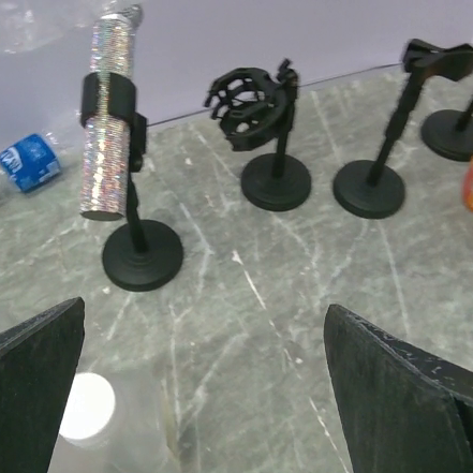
* **lens-to-white cap at pixel column 89, row 408 distance (centimeters):** 24.4
* **required lateral move for the white cap at pixel column 89, row 408:** left
